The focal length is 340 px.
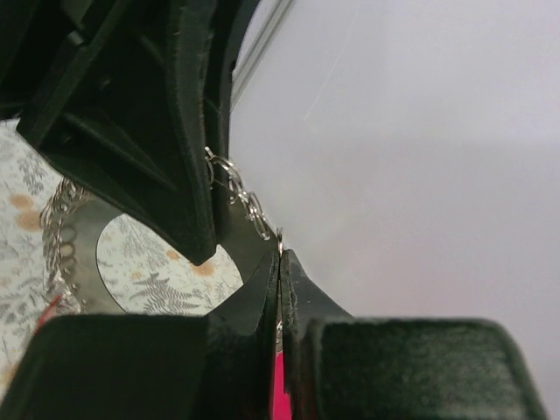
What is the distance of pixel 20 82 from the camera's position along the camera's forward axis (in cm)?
11.5

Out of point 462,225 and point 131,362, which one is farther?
point 462,225

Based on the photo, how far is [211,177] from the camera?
0.146m

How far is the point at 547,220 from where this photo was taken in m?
0.509

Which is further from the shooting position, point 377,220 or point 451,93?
point 377,220

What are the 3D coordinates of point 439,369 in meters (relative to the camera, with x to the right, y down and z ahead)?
(0.014, 0.014, 0.031)

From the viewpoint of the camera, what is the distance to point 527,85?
0.520m

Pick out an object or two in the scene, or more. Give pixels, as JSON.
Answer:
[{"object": "keyring", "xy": [86, 229]}]

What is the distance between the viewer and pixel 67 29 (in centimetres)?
10.8

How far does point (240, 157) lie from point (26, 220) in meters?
0.538

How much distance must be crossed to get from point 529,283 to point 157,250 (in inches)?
23.68

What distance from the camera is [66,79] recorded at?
10.9 cm

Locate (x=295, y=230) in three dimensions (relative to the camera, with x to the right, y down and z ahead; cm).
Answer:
(2.9, 4.0, 82.1)

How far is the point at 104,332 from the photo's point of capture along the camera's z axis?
3.4 centimetres

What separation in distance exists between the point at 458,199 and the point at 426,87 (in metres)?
0.211

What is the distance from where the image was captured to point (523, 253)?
529mm

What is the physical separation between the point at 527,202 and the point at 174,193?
571mm
